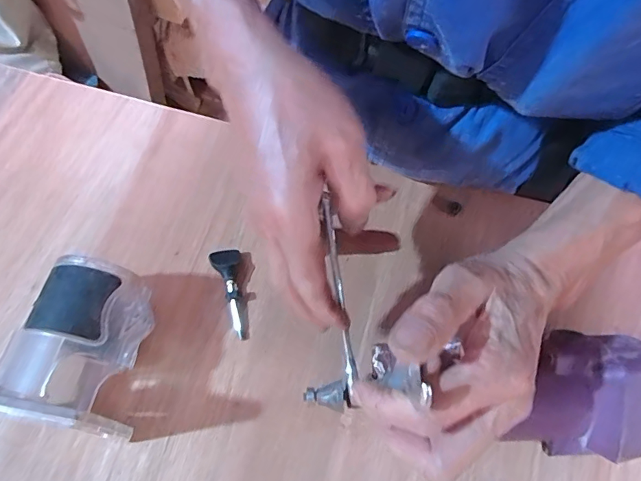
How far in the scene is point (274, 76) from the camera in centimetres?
21.3

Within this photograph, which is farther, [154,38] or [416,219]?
[154,38]

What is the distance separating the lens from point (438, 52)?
0.247 m

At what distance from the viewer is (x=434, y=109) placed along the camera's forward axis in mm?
320

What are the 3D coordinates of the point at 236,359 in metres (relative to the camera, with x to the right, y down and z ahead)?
(-0.065, 0.092, 0.339)

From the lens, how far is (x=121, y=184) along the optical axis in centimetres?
40.0

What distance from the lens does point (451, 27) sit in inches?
8.58

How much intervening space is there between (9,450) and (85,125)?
0.940ft

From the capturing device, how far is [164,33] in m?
1.215

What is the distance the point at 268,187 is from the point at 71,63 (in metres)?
1.327

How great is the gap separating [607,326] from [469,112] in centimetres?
20.0

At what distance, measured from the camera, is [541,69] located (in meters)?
0.241

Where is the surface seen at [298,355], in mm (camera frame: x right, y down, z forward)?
(-18, 89, 341)

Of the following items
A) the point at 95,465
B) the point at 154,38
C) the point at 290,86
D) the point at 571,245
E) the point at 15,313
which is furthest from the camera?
the point at 154,38

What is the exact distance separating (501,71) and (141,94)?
1201 mm

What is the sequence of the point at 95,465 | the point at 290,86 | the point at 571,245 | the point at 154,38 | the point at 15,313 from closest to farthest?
the point at 290,86, the point at 571,245, the point at 95,465, the point at 15,313, the point at 154,38

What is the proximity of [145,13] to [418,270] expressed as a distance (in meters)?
1.092

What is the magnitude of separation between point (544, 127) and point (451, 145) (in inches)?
2.42

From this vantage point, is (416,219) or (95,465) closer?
(95,465)

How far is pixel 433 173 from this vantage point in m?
0.366

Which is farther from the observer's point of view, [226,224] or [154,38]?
[154,38]

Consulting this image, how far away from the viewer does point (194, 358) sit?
0.338 meters

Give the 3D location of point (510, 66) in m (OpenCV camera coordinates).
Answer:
(0.103, -0.094, 0.252)
